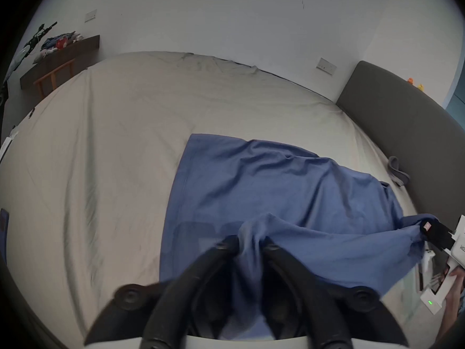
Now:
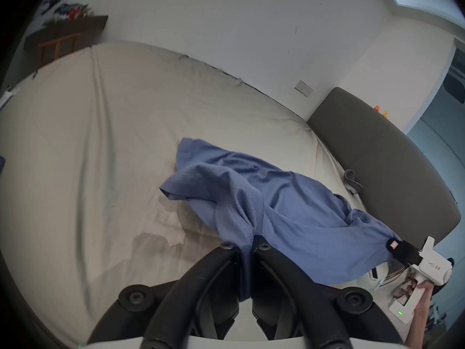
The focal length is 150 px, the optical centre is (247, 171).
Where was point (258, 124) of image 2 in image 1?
[285, 116]
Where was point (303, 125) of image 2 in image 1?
[334, 107]
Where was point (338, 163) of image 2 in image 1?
[379, 149]
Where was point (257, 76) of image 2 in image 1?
[273, 61]
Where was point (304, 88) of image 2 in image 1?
[327, 66]
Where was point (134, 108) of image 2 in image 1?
[123, 127]
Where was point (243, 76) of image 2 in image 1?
[257, 63]
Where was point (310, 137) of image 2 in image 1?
[344, 120]
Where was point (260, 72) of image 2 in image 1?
[275, 56]
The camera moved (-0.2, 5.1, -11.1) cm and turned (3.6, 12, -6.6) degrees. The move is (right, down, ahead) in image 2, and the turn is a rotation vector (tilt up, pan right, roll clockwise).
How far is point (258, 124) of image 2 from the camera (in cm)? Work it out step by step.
Same point in image 1: (285, 116)
Lens distortion: small
With the camera's turn undone = (285, 116) rotated by (-3.6, -12, 6.6) degrees = (258, 131)
Disparity in y = 131 - 124 = 7 px, too small to triangulate
Depth by eye ≈ 62.1 cm
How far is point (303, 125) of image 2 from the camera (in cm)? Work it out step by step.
Same point in image 1: (334, 107)
Lens distortion: too large to triangulate
Depth by eye ≈ 121.0 cm
